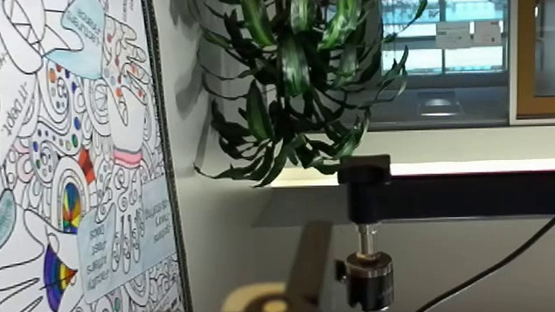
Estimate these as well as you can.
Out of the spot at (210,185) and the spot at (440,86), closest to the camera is the spot at (210,185).
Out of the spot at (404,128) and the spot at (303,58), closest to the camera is the spot at (303,58).
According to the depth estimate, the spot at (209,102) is 8.7 feet from the camera.
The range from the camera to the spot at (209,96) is 8.7 feet.
